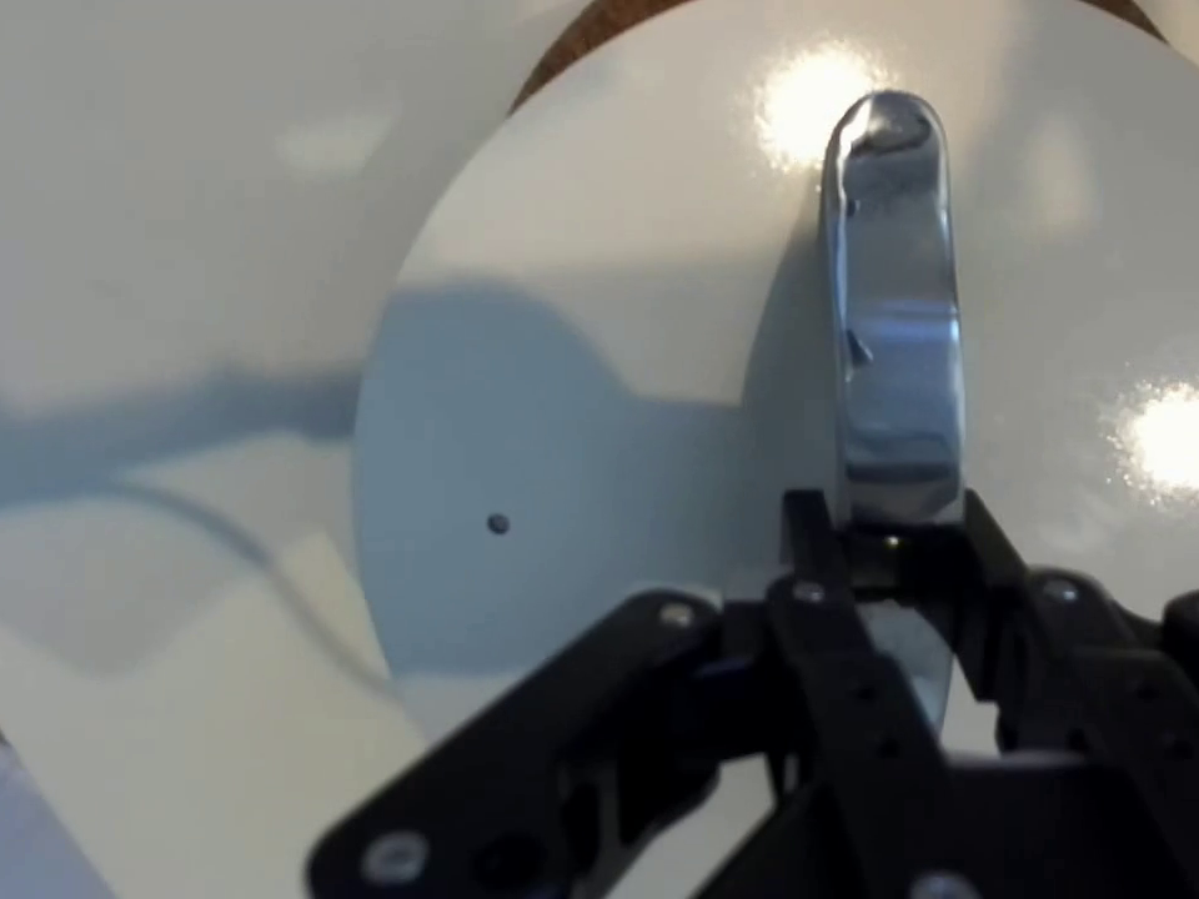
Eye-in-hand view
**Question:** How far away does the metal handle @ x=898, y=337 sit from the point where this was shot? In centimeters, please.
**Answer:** About 15.7 cm.

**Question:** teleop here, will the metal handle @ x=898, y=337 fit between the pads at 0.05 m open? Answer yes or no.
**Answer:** Yes.

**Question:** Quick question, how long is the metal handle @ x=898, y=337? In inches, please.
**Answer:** Approximately 3.0 in.

